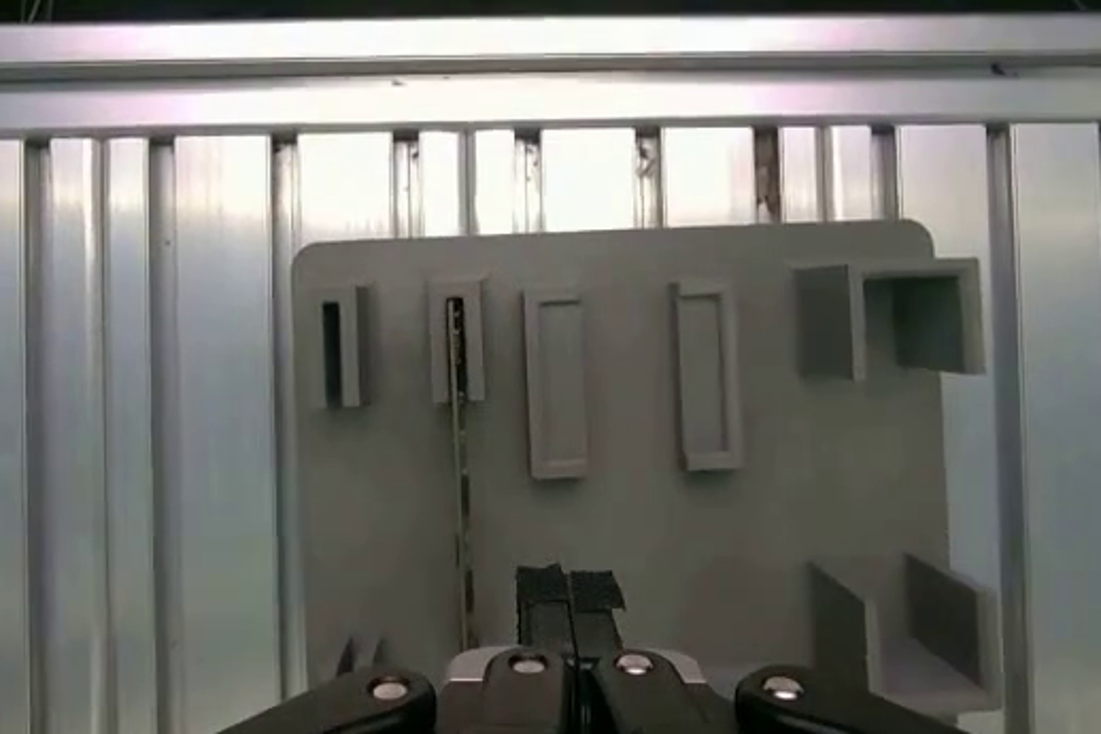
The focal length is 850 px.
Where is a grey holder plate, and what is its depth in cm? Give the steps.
Pixel: (706, 411)
Endpoints: (303, 489), (942, 466)
Apparent span = sqrt((942 - 303)^2 + (489 - 466)^2) = 639 px
Physical span ≈ 20.6 cm
Distance from the camera = focal length * physical span / apparent span = 850 * 20.6 / 639 = 27.4 cm
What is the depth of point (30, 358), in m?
0.271
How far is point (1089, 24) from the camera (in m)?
0.283
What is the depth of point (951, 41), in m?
0.282
